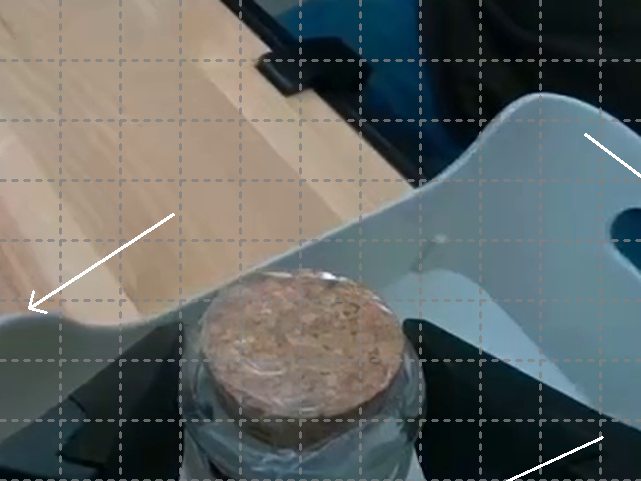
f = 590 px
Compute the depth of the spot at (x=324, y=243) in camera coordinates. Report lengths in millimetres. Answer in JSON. {"value_mm": 169}
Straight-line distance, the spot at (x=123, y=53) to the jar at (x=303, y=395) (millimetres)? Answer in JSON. {"value_mm": 233}
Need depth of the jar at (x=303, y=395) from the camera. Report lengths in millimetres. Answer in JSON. {"value_mm": 77}
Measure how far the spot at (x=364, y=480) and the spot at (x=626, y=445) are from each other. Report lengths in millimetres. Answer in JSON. {"value_mm": 31}
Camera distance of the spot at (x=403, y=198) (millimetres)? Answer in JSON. {"value_mm": 183}
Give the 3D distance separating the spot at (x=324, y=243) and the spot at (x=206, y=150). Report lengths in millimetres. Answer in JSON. {"value_mm": 96}
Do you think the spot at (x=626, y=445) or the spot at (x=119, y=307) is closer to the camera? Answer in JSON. {"value": "spot at (x=626, y=445)"}
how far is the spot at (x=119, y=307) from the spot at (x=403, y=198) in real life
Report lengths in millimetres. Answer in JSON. {"value_mm": 98}
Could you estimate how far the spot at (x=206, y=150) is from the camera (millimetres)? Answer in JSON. {"value_mm": 242}
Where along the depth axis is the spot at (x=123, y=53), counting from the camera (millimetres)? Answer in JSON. {"value_mm": 263}
